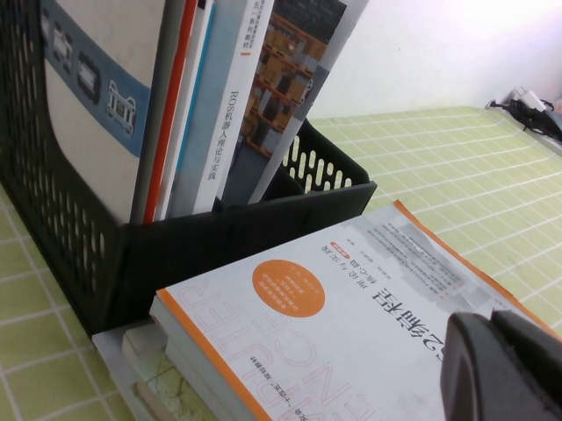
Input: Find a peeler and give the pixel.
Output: I don't see a peeler.
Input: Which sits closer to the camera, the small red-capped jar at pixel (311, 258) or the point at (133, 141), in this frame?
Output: I can't spot any small red-capped jar.
Input: What's the z-distance of the point at (129, 318) from the camera? Round it.
Output: It's 39 centimetres away.
